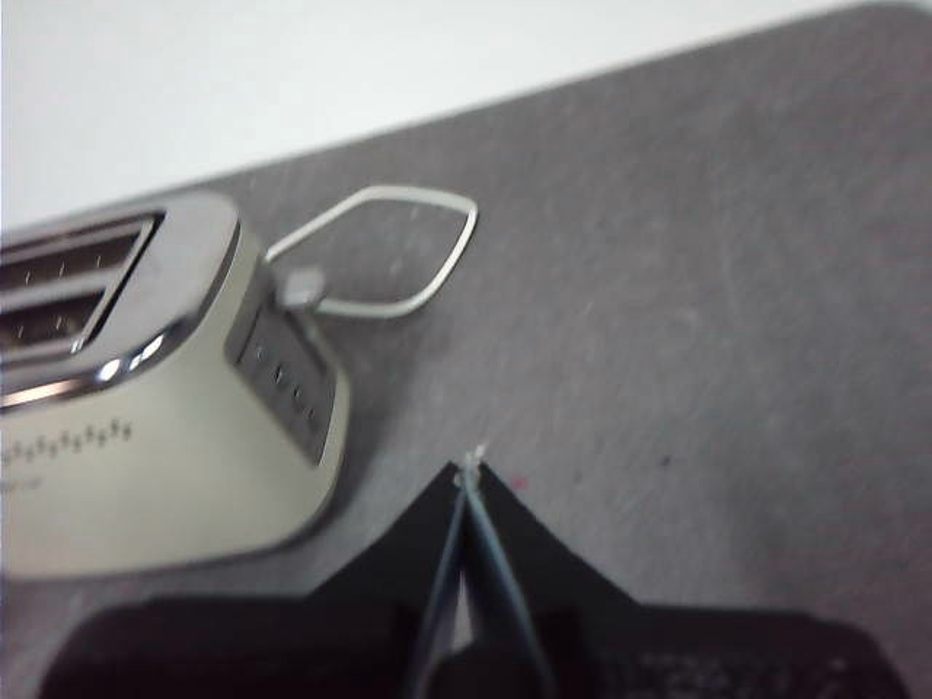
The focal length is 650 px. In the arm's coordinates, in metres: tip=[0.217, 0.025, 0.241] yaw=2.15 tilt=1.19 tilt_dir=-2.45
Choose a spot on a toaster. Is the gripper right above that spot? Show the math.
Toaster: at (144, 409)
Where the gripper would land: below the image
Error right in the image ≈ -0.173 m
Error up in the image ≈ 0.116 m
Image right, in the arm's axes = (cos(yaw), sin(yaw)) = (cos(2.15), sin(2.15)) = (-0.547, 0.837)
Image up, in the arm's axes = (-sin(yaw), cos(yaw)) = (-0.837, -0.547)
Move = error right × image right + error up × image up = -0.173 × (-0.547, 0.837) + 0.116 × (-0.837, -0.547) = (-0.002, -0.208) m
Target = tip + move = (0.217, 0.025) + (-0.002, -0.208) = (0.215, -0.183) m
Distance to move = √((-0.002)² + (-0.208)²) = 0.208 m
Lined up (within 0.02 m)? 0.208 ≥ 0.02, so no
